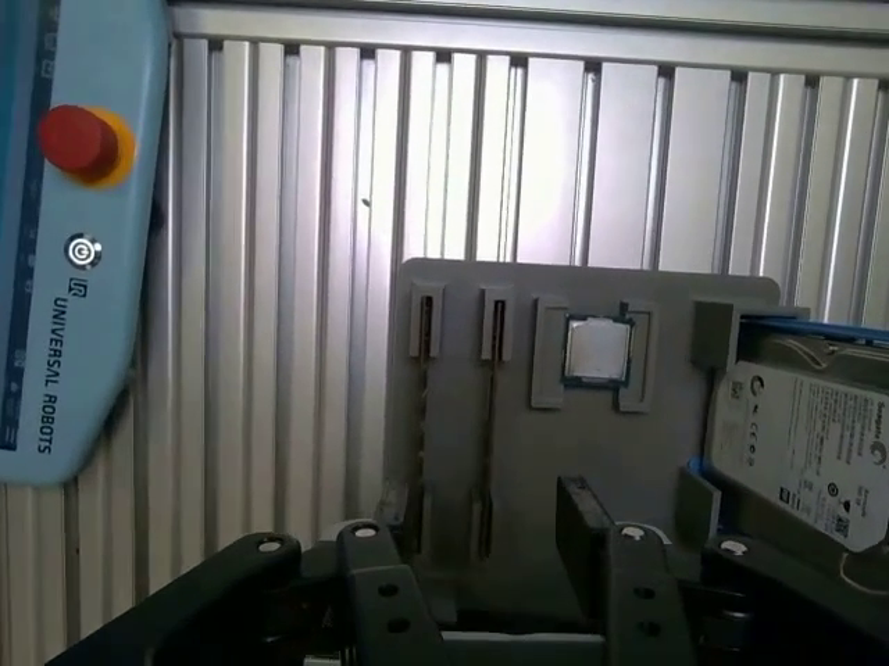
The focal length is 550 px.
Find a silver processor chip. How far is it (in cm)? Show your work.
Position in the image: (599, 350)
Opposite edges: (593, 383), (601, 317)
Span in the image = sqrt((601 - 593)^2 + (383 - 317)^2) = 66 px
Real span ≈ 3.5 cm
Depth = focal length * real span / span in the image = 550 * 3.5 / 66 = 29.2 cm
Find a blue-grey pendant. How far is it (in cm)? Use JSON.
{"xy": [70, 235], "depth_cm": 26.1}
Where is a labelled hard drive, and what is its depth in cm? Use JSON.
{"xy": [813, 444], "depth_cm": 21.7}
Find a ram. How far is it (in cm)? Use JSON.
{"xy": [489, 415], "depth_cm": 29.6}
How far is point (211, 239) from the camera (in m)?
0.296
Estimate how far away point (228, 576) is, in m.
0.093
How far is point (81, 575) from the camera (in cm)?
31.5
